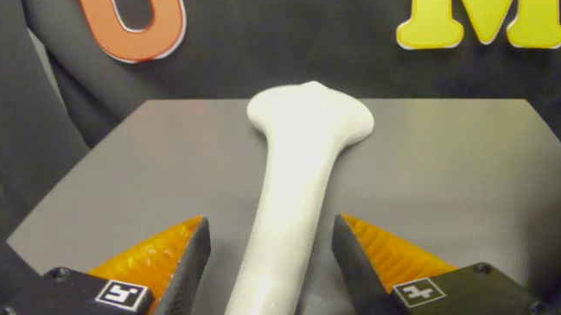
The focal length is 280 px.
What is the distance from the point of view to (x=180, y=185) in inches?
7.73

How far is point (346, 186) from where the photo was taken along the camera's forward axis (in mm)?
181

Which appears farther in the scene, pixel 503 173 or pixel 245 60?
pixel 245 60

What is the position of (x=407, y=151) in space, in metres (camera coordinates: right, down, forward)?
(0.095, -0.002, 0.195)

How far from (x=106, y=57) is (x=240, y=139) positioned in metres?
0.464

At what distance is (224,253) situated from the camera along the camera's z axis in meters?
0.152

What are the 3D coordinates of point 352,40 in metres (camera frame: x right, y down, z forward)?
(0.119, -0.213, 0.405)

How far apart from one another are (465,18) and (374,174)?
0.402 m

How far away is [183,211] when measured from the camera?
0.581 feet

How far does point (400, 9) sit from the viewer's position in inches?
13.74

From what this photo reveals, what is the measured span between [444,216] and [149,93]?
1.889ft

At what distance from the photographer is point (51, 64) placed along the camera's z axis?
0.468m

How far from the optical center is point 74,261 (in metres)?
0.139

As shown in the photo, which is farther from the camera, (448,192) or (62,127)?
(62,127)

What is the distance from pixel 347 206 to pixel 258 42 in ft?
1.207

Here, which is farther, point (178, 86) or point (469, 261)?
point (178, 86)

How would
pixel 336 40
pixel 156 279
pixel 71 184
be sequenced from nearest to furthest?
pixel 156 279 < pixel 71 184 < pixel 336 40

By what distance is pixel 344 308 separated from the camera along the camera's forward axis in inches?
4.61

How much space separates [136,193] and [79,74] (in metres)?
0.520

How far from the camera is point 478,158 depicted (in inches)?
6.85

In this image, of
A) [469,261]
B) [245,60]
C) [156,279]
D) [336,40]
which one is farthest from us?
[245,60]

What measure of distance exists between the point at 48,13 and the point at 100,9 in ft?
0.538

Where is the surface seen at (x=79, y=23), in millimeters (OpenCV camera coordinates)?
(-430, -300, 403)
